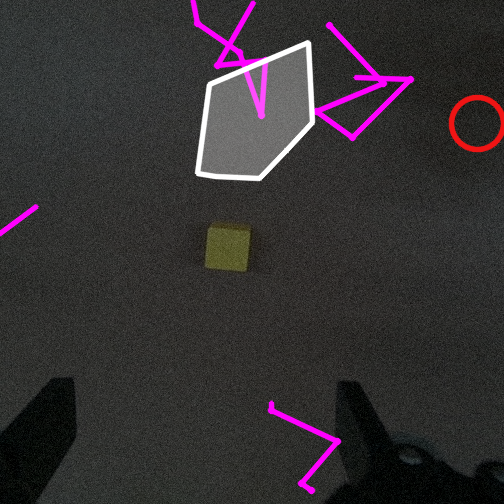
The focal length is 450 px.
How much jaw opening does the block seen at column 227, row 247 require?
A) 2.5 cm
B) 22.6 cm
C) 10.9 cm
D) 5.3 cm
D)
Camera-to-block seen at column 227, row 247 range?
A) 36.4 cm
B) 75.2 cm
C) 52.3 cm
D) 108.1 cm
C)
